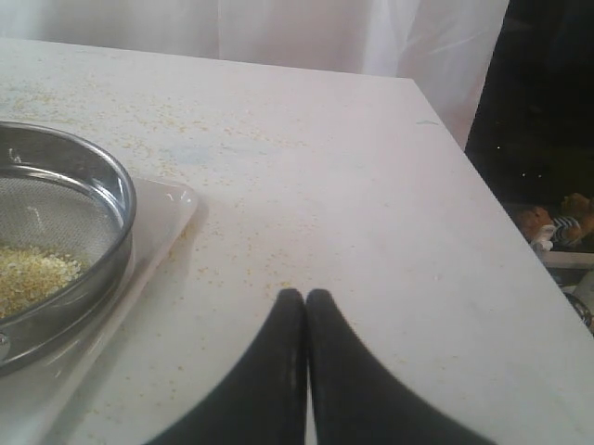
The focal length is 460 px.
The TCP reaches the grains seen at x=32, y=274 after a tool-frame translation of 178 millimetres left, 81 millimetres down and 177 millimetres forward.
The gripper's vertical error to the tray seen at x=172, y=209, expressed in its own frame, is 67 millimetres down.
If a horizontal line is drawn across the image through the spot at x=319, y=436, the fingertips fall above it.
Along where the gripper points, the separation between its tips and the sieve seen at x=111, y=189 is 250 millimetres.
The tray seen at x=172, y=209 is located 292 millimetres from the end effector's fingertips.
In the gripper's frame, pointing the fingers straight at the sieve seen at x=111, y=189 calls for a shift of 146 millimetres left and 44 millimetres down.
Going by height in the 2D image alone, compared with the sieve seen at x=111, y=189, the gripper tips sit lower.
